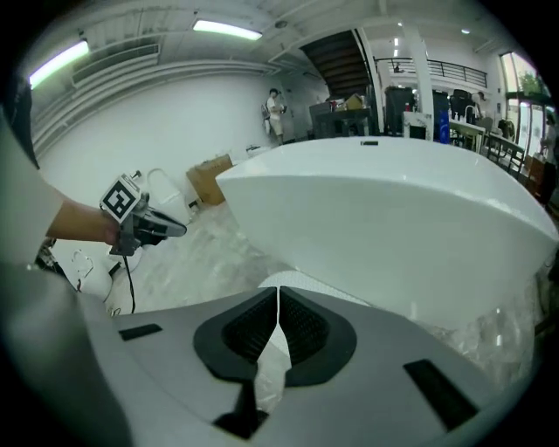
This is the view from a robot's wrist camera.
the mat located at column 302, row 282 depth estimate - 69 cm
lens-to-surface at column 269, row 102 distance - 283 cm
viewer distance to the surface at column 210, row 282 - 87 cm
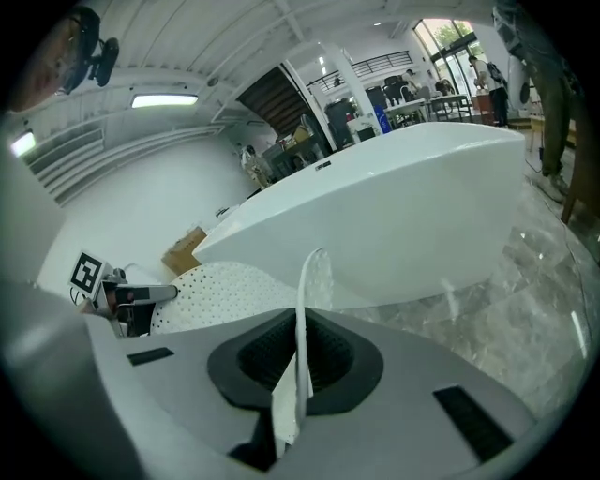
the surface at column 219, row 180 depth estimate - 343 cm
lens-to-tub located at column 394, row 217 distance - 30 cm
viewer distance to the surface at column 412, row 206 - 27 cm
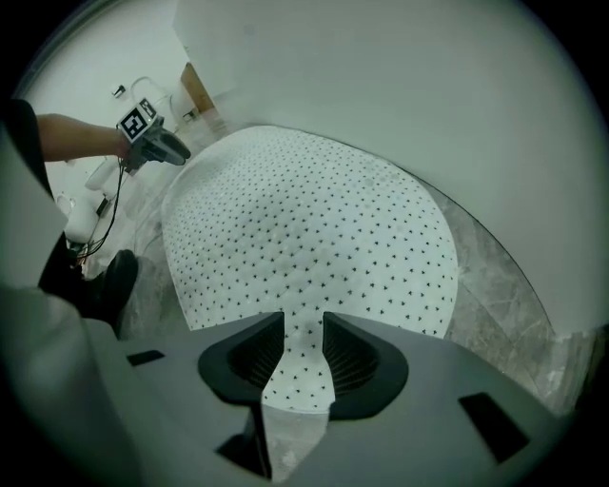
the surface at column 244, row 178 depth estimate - 23 cm
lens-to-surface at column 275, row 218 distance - 19 cm
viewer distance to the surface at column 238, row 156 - 28 cm
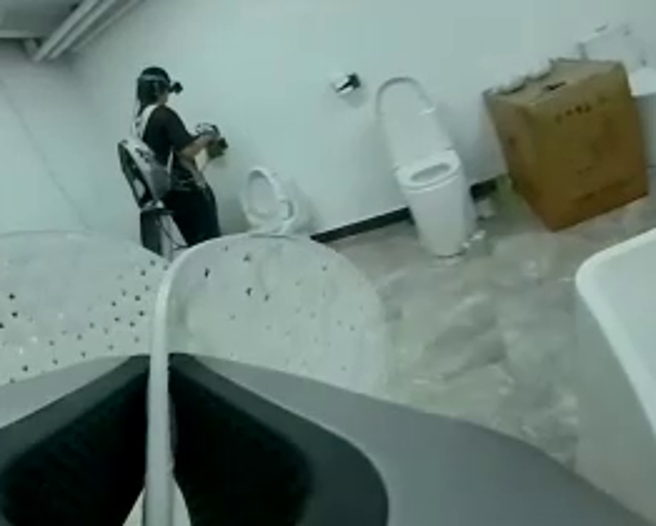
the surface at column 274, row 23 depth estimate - 245 cm
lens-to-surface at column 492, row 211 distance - 258 cm
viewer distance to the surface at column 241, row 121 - 282 cm
